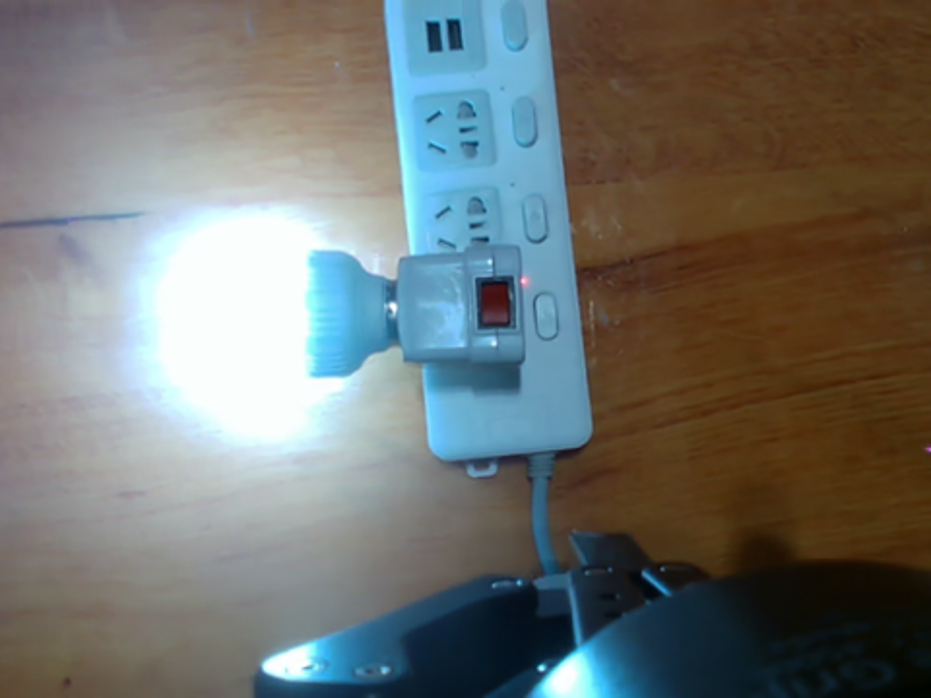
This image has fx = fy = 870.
Edge to edge, the socket at (454,144) spans 0.03 m.
The depth of the socket at (454,144) is 0.38 m.
